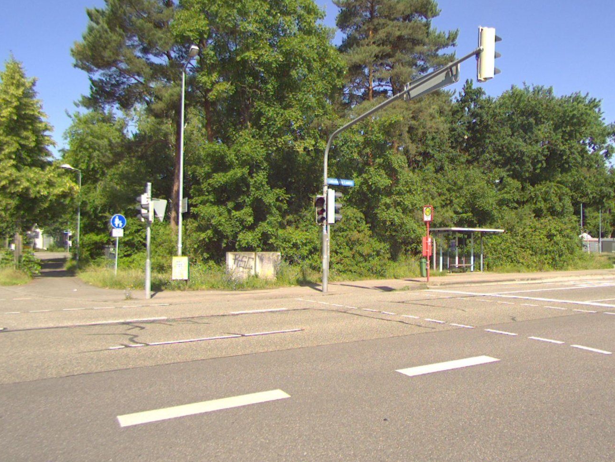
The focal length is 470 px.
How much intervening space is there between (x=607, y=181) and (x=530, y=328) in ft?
155

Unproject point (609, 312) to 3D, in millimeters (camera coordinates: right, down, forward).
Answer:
(6045, 1572, 9263)

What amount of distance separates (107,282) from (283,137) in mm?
9426

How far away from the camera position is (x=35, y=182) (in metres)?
23.4

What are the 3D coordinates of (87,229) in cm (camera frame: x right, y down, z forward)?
(-1773, -10, 3765)

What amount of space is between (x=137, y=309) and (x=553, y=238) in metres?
26.6

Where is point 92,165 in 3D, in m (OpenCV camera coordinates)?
(-16.74, -4.88, 36.34)

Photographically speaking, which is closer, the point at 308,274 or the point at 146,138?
the point at 308,274

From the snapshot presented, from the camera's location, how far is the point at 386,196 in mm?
23564

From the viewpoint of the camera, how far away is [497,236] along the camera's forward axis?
97.4 feet

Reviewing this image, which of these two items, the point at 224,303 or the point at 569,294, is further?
the point at 569,294

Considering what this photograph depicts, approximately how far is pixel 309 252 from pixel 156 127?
17.7 metres

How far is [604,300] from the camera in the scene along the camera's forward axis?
11.5 meters

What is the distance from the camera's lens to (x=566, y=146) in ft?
119

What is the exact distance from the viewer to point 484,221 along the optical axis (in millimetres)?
30110

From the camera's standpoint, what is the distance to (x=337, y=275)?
69.0 feet

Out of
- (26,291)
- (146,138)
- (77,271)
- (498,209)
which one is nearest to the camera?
(26,291)

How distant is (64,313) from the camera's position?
1036 cm

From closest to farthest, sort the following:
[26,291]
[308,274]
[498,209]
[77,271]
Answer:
[26,291], [308,274], [77,271], [498,209]

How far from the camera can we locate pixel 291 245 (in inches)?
883

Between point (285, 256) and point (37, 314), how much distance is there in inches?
435

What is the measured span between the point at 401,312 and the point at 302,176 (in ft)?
60.8

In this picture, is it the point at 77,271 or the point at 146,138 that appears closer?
the point at 77,271
